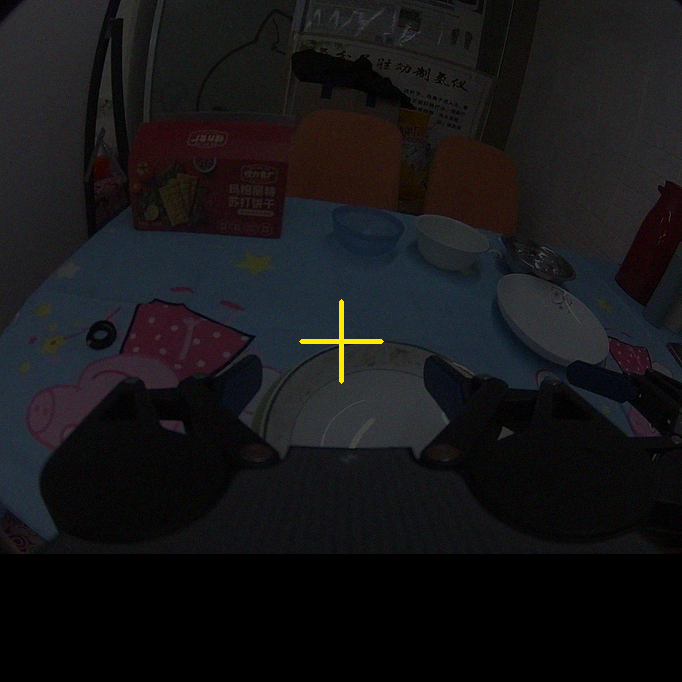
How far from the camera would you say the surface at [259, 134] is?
36.8 cm or so.

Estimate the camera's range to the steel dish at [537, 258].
It's about 48.5 cm away.

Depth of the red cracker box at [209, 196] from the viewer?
The camera is 37.7 cm from the red cracker box at [209, 196].

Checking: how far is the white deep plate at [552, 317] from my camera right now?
38.4 cm or so.

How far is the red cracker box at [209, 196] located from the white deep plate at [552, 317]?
Approximately 49.8 cm.

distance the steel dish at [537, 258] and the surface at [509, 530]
Best guess: 54.4 cm.

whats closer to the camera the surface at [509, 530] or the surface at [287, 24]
It's the surface at [509, 530].

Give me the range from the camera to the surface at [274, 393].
19.0 cm.

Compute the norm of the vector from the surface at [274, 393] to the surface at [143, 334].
Just about 14.9 cm.

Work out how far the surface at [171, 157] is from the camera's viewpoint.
I'd estimate 33.8 cm.

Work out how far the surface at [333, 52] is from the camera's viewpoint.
It's about 111.1 cm away.

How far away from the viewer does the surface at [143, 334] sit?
23.8 cm or so.

